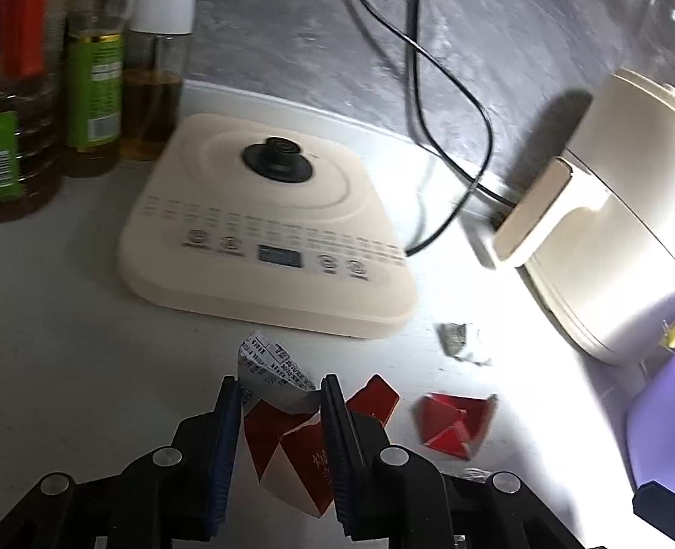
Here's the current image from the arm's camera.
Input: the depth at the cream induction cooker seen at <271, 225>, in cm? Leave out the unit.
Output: 21.8
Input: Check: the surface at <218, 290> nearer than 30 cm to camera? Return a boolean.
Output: True
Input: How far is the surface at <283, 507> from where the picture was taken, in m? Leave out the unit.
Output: 0.131
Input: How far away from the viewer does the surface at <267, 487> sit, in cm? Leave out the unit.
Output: 12.2
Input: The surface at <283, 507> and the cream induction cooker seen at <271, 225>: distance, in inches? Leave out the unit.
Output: 6.0
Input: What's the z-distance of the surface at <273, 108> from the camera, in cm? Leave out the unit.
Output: 32.9
